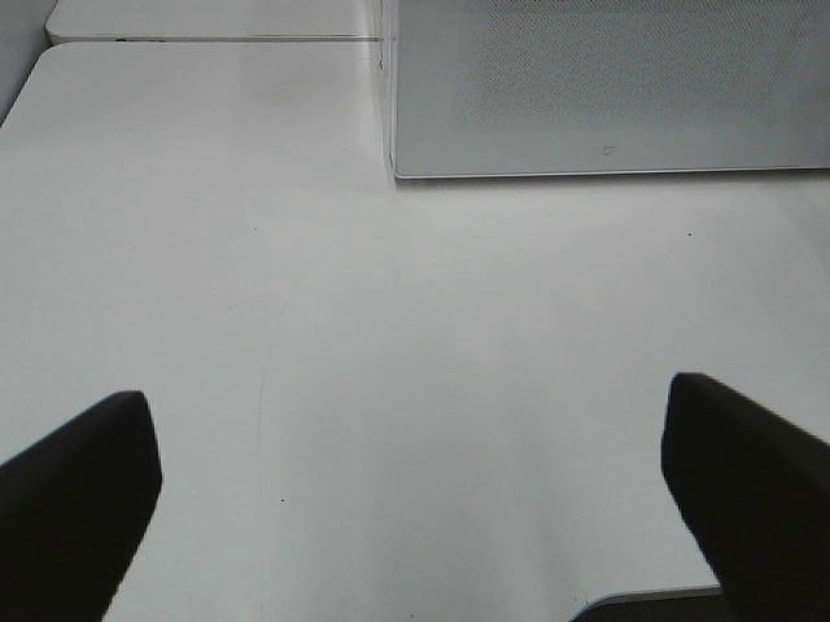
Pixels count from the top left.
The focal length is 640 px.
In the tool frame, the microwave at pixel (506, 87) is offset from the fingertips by 7.4 centimeters right, 3.9 centimeters up and 38.9 centimeters forward.
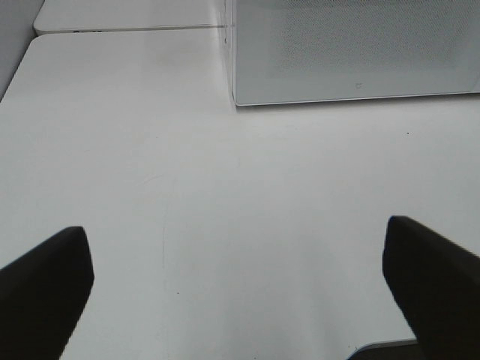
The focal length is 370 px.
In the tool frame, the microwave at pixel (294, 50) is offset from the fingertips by 7.6 centimeters right, 3.9 centimeters up and 38.7 centimeters forward.
